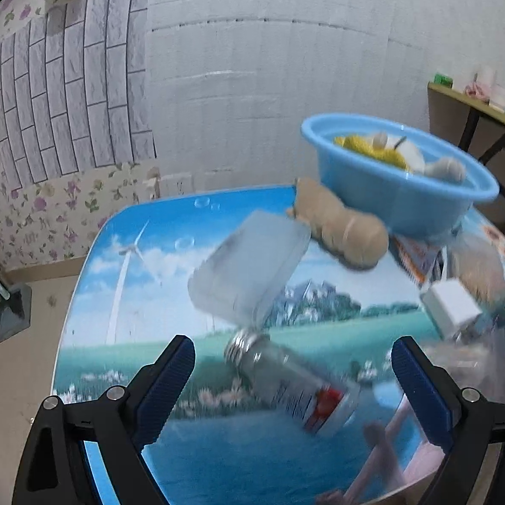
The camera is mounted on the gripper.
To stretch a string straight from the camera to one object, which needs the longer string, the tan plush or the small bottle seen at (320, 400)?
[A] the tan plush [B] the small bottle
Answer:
A
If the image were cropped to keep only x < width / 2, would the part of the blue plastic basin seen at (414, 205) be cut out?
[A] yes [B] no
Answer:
A
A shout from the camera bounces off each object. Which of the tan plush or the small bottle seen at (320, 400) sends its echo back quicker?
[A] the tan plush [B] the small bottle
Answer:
B
